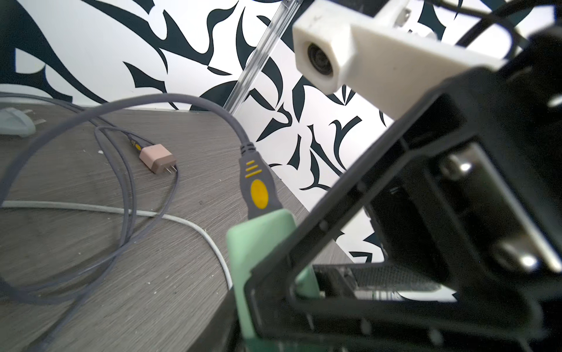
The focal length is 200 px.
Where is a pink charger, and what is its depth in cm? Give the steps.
Location: (157, 158)
Endpoints: (148, 167), (166, 149)
Apparent size = sqrt((166 - 148)**2 + (167 - 149)**2) = 25 px
Actual size ~ 4.5 cm
Depth = focal length * actual size / apparent size = 200 * 4.5 / 25 = 36.0 cm
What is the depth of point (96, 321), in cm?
20.5
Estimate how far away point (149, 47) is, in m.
0.413
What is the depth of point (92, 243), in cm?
24.4
